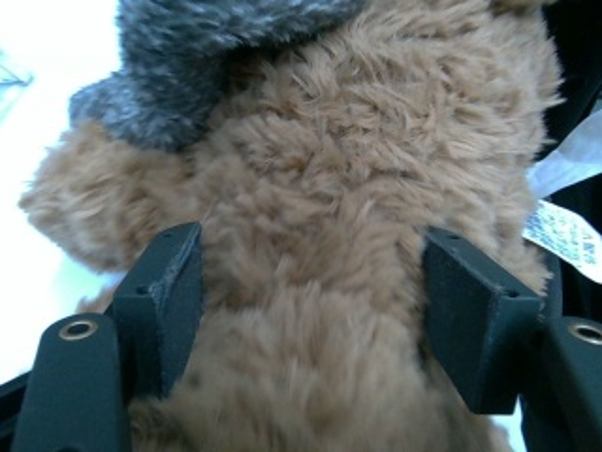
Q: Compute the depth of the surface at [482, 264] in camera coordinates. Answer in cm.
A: 8 centimetres
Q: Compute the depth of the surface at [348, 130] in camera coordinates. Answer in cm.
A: 10 centimetres
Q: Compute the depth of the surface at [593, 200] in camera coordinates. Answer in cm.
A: 32 centimetres
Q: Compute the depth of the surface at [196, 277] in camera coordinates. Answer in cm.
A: 9 centimetres
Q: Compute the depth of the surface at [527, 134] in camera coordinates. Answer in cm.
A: 12 centimetres
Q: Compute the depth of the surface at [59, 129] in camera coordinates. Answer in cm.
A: 24 centimetres
